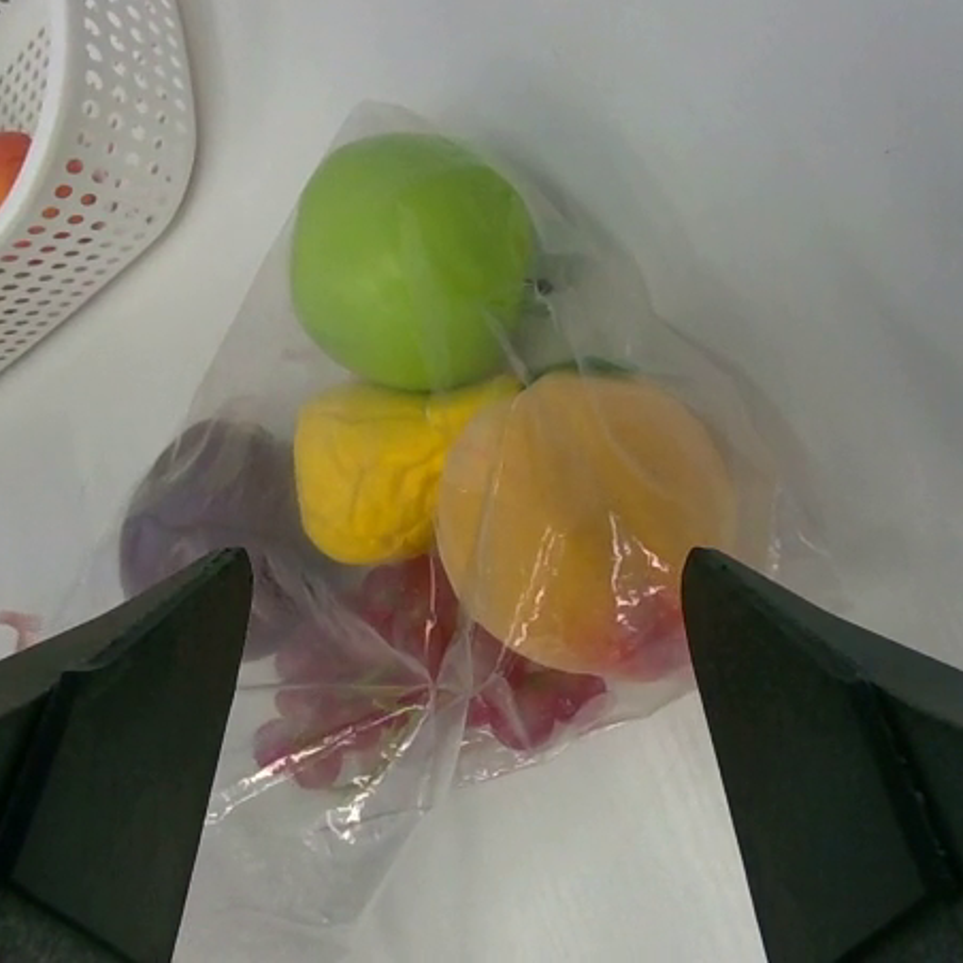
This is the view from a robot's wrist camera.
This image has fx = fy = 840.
Position of the green apple w.r.t. the fingertips, camera axes x right, y down, z forward, in cm.
-1.6, -7.5, 8.0
